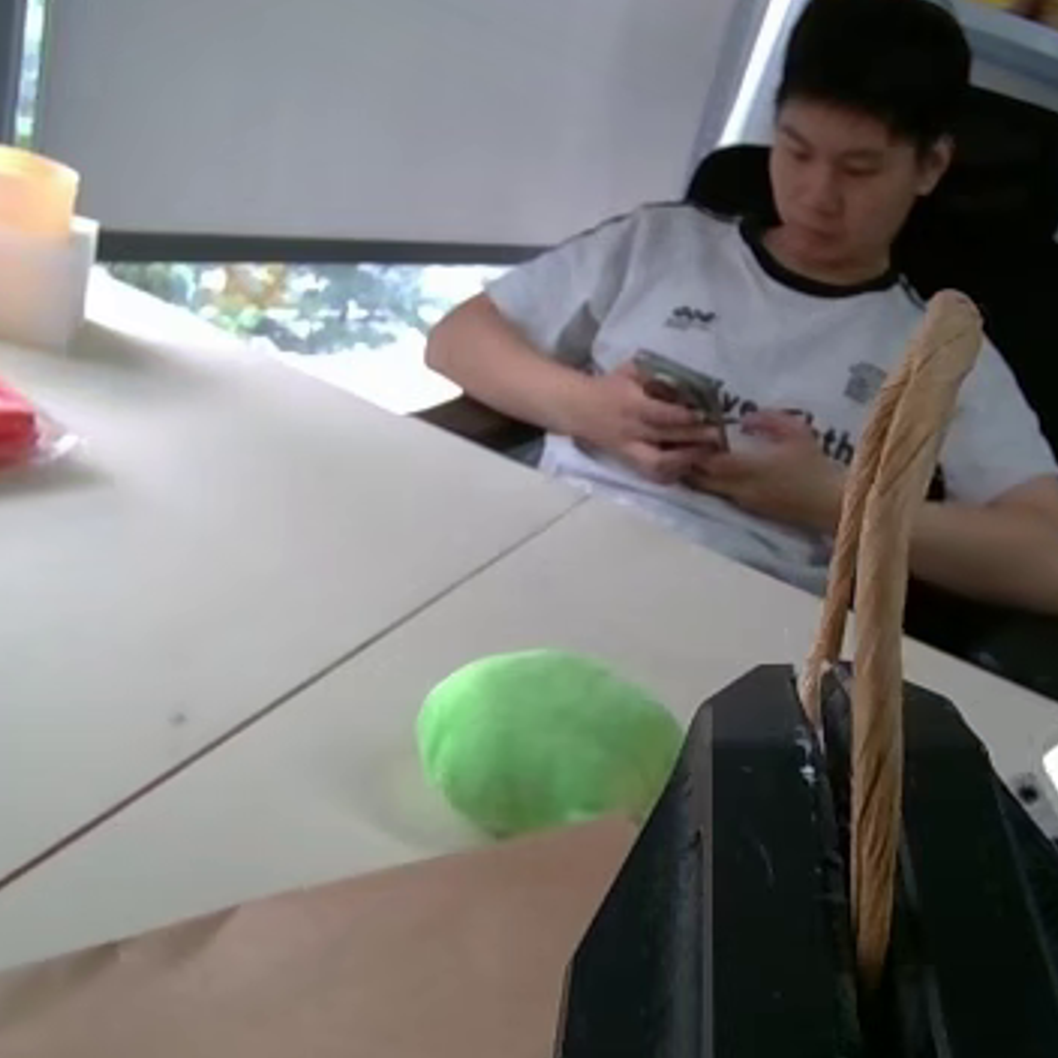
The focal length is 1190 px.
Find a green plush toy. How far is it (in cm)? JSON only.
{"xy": [539, 740], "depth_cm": 39.0}
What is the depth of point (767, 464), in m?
1.037
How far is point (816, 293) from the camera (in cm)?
113.8
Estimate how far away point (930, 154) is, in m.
1.066
